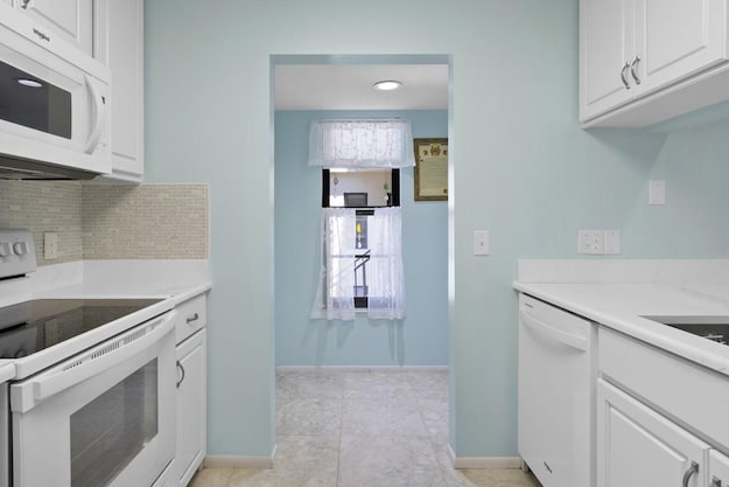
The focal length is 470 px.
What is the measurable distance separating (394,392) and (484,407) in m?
1.28

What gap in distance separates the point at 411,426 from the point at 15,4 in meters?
2.59

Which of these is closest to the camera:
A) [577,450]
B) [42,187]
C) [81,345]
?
[81,345]

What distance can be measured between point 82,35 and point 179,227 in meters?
0.86

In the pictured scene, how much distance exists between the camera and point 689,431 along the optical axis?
1.05 m

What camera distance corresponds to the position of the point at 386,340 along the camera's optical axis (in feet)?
13.1

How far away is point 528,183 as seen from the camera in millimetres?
2194

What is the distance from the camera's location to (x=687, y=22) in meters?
1.40

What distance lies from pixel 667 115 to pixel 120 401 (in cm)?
221

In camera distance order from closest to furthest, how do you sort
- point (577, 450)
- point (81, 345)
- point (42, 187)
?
point (81, 345) < point (577, 450) < point (42, 187)

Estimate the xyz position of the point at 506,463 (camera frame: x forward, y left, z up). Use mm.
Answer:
(2196, -665, -1025)

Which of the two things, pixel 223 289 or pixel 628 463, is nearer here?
pixel 628 463

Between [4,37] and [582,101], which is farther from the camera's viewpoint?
[582,101]

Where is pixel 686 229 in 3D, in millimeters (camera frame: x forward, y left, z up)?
(2161, -1479, 64)

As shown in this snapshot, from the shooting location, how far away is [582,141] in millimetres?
2183

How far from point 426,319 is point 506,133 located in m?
2.16

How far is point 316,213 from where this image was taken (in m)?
3.97

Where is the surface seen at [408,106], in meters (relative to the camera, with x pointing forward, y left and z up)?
(3.88, -0.37, 1.13)

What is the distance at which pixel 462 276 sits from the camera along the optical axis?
2.21 m

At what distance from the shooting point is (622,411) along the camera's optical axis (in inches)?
52.1

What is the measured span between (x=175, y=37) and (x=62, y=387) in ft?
5.71

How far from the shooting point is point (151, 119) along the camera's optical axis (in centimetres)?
218

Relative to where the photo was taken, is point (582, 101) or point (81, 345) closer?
point (81, 345)
